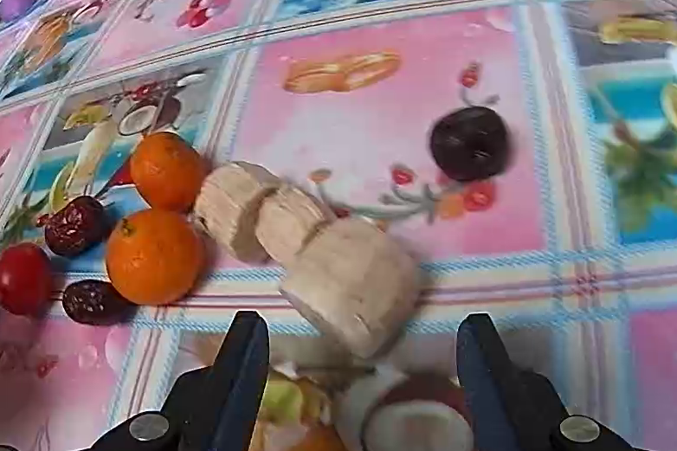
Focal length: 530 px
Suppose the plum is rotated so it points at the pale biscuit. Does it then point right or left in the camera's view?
Left.

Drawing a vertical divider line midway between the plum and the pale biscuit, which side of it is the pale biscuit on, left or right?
Left.

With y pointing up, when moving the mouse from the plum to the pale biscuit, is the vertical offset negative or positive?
Negative.

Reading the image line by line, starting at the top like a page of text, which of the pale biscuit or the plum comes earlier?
The plum.

